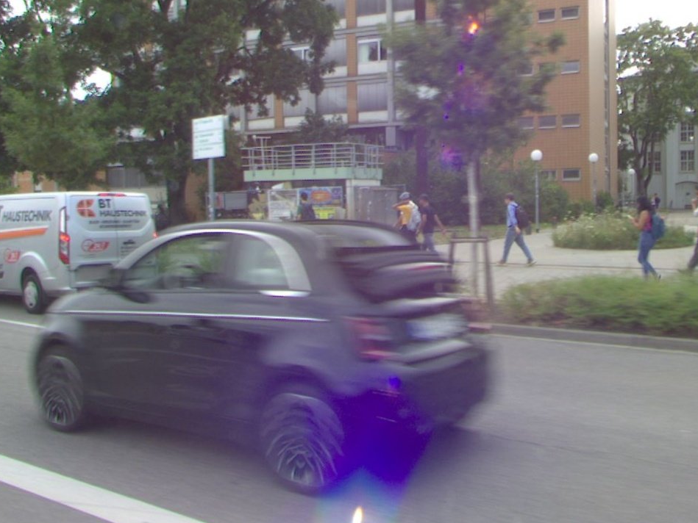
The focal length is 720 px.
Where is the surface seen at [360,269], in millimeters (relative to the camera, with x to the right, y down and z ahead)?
(74, 40, 4051)

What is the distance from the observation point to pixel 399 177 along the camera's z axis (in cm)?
3659

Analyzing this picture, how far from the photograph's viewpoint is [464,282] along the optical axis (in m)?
4.13

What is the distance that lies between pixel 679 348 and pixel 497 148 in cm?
355

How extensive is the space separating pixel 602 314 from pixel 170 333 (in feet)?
20.2

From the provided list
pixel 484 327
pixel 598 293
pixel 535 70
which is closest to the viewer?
pixel 484 327

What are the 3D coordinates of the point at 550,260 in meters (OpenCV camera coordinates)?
(5.03, -0.01, 17.58)

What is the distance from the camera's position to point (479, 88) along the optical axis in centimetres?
1029

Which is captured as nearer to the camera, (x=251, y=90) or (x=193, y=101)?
(x=193, y=101)

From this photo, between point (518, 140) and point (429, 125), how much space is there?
1298mm

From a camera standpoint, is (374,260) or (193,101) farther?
(193,101)

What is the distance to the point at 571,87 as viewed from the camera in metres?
48.4

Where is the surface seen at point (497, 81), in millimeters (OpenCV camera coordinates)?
(2121, -2468, 10015)

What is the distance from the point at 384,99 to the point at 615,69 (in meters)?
21.0

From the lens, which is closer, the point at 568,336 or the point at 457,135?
the point at 568,336

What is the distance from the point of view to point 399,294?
3.97 meters

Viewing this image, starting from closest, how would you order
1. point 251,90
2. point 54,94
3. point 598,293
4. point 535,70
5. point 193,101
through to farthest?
point 598,293 < point 535,70 < point 54,94 < point 193,101 < point 251,90

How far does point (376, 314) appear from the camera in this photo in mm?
3931

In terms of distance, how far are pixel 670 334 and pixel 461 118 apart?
13.0 feet

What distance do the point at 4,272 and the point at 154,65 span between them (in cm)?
2470

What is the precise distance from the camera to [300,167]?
3036 cm

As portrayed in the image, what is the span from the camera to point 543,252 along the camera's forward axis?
19.8 metres

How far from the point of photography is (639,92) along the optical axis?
7153 centimetres
